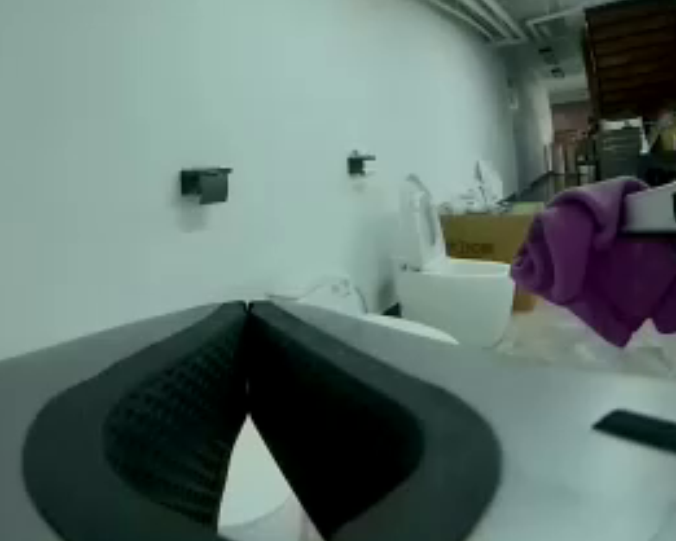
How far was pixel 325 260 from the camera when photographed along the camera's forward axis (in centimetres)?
222.5

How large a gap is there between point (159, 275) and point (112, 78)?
2.488 feet

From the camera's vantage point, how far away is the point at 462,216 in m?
2.92

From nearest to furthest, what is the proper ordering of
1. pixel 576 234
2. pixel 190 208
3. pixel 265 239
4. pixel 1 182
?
pixel 576 234 → pixel 1 182 → pixel 190 208 → pixel 265 239

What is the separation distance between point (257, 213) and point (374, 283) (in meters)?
1.14

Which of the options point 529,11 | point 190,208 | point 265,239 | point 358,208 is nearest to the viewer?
point 190,208

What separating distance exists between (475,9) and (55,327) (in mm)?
4407

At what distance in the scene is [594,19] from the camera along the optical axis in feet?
14.57

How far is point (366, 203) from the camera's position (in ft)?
8.24

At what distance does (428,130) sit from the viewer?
3205mm

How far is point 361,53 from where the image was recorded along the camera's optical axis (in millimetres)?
2313

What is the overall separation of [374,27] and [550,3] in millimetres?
3467

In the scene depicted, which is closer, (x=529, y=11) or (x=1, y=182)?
(x=1, y=182)

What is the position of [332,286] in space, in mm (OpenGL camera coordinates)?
(-21, -67, -1760)

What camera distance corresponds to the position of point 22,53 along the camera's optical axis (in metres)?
0.82

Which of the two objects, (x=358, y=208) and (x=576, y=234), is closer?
(x=576, y=234)

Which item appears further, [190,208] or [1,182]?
[190,208]

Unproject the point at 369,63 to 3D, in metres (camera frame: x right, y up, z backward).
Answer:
(0.260, 1.349, -2.399)

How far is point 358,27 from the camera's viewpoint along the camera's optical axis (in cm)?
225.8

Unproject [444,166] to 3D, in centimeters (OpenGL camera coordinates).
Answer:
(98.2, 88.4, -352.9)

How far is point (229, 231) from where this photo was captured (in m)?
1.65

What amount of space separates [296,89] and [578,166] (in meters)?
5.57

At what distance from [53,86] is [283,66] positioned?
3.785 feet
